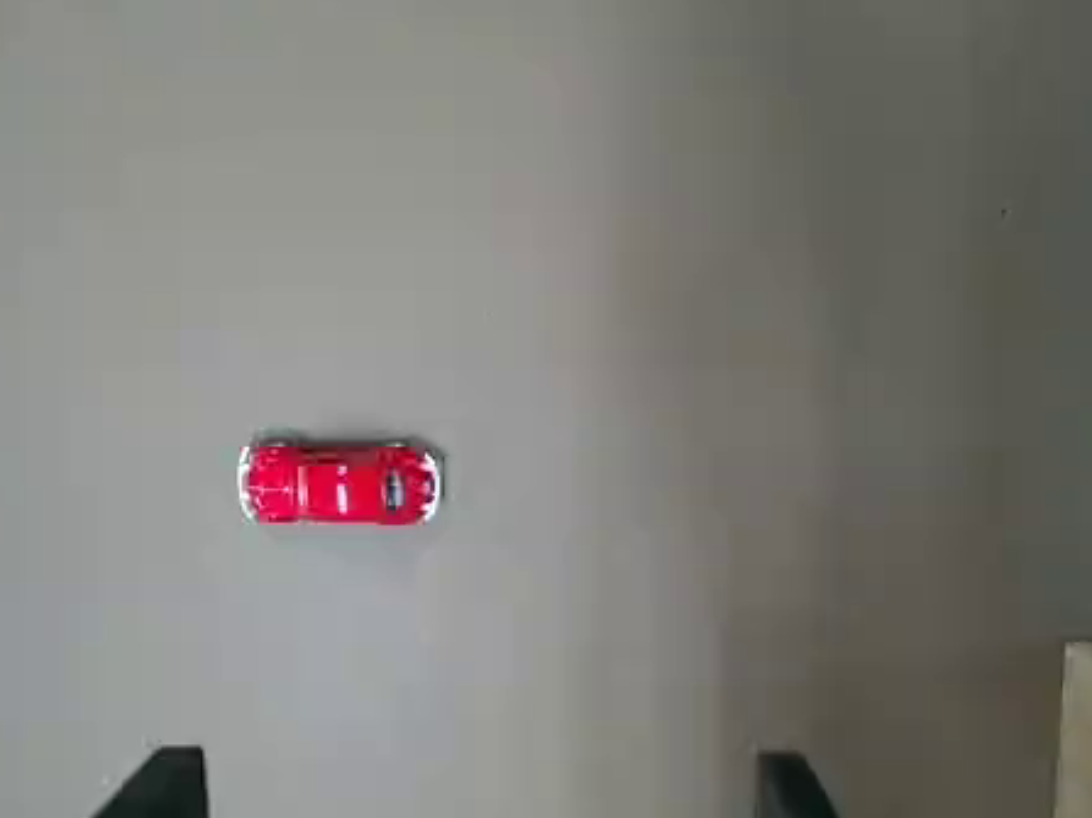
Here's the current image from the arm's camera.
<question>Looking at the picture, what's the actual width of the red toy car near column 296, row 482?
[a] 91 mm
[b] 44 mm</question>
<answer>[b] 44 mm</answer>
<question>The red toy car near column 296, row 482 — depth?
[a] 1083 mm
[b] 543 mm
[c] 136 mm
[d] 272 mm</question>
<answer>[b] 543 mm</answer>
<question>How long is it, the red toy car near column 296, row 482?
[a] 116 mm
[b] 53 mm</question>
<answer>[a] 116 mm</answer>
